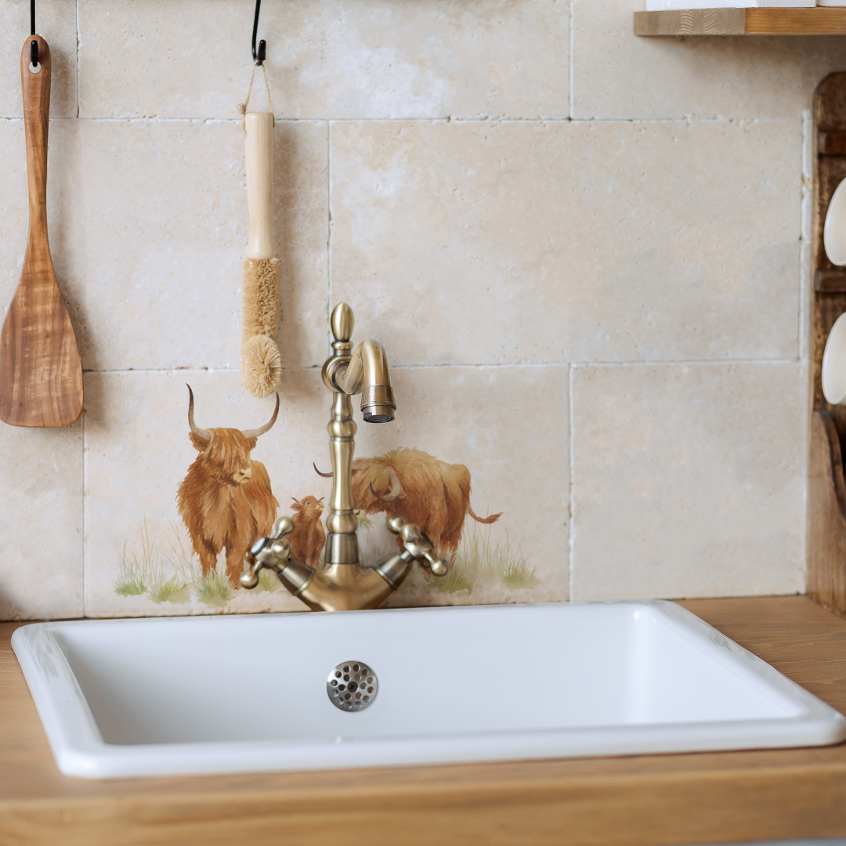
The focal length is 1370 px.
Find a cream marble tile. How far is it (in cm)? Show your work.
Position in the image: (571, 239)
Edge pixels: (334, 232), (797, 245)
Size in the image = √((797 − 334)² + (245 − 232)²) = 463 px
Real size ≈ 40.8 cm
Depth = focal length × real size ÷ size in the image = 1370 × 40.8 ÷ 463 = 120.7 cm
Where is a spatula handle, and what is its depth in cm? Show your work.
Position in the image: (37, 130)
Edge pixels: (35, 35), (45, 242)
Size in the image = √((45 − 35)² + (242 − 35)²) = 207 px
Real size ≈ 16.9 cm
Depth = focal length × real size ÷ size in the image = 1370 × 16.9 ÷ 207 = 111.9 cm
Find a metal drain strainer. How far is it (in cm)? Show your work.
Position in the image: (352, 686)
Edge pixels: (326, 691), (378, 681)
Size in the image = √((378 − 326)² + (691 − 681)²) = 53 px
Real size ≈ 4.4 cm
Depth = focal length × real size ÷ size in the image = 1370 × 4.4 ÷ 53 = 113.7 cm
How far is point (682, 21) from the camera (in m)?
1.132
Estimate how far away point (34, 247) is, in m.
1.139
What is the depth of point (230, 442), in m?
1.185
